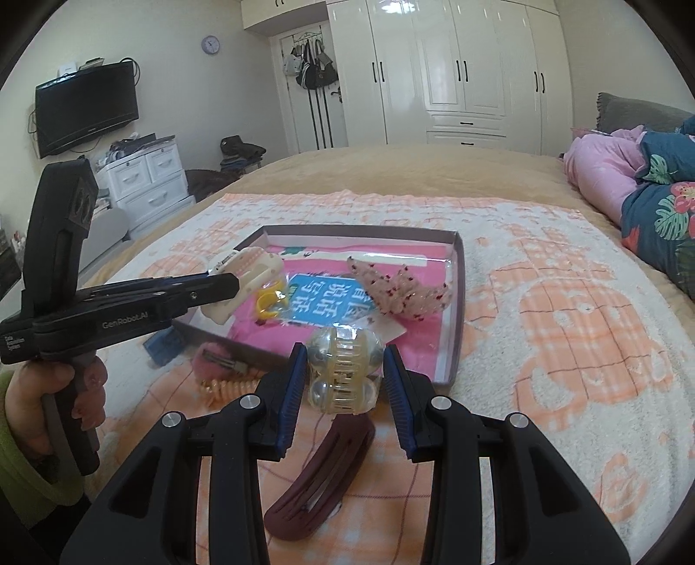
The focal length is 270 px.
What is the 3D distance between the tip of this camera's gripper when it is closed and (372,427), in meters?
0.071

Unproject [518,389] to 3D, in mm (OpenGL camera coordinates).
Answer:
(137, -82, -167)

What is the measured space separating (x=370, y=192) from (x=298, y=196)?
0.602 ft

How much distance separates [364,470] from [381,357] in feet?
0.304

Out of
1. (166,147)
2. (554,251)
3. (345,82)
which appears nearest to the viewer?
(554,251)

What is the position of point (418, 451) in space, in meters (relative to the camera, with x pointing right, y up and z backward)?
(0.021, -0.047, -0.064)

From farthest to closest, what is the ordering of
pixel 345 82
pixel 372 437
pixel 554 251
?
pixel 345 82 → pixel 554 251 → pixel 372 437

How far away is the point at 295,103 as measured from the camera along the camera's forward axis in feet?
8.988

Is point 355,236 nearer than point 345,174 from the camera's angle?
Yes

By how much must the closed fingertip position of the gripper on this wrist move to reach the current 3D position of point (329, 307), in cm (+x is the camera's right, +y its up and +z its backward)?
(-1.7, 1.3, -15.3)

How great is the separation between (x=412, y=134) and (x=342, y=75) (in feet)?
2.998

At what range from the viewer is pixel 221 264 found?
0.601 ft

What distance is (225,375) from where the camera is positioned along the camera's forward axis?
20.7 centimetres

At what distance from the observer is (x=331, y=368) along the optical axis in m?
0.115

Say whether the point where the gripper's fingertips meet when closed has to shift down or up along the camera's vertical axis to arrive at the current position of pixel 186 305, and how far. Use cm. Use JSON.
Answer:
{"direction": "up", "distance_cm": 2.5}

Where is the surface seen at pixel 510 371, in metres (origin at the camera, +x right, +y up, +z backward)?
(0.137, -0.071, -0.182)

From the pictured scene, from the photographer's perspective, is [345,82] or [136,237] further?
[345,82]

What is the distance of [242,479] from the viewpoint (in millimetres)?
47

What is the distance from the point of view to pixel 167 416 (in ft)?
0.205

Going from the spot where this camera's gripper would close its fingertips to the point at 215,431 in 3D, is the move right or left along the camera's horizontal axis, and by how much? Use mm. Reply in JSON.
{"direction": "left", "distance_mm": 38}

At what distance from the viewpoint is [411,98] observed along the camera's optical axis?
198.3 cm

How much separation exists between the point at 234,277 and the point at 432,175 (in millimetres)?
724

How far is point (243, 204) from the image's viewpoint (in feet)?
2.230

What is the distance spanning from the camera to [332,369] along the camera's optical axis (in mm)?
115

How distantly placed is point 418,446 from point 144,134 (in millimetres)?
2203

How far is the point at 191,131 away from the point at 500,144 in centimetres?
278.0
